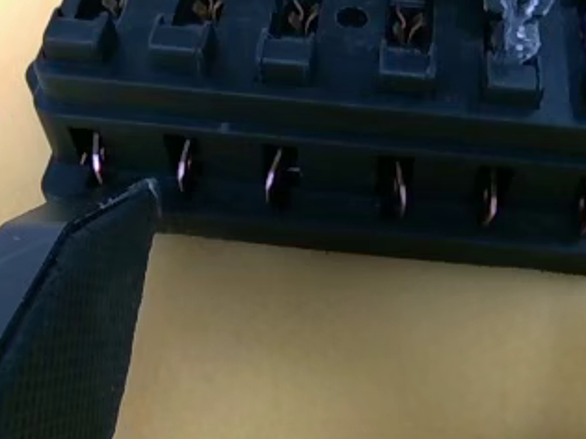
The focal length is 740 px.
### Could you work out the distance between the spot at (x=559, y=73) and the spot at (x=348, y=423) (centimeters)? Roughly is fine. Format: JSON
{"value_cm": 6}

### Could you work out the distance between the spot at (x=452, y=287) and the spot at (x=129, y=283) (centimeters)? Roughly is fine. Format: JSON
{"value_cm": 5}

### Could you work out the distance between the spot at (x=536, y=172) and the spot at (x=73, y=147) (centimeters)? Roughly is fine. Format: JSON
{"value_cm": 7}

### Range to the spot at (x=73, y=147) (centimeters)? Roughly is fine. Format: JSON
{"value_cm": 12}

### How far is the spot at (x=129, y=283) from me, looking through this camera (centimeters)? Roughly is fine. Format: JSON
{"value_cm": 9}

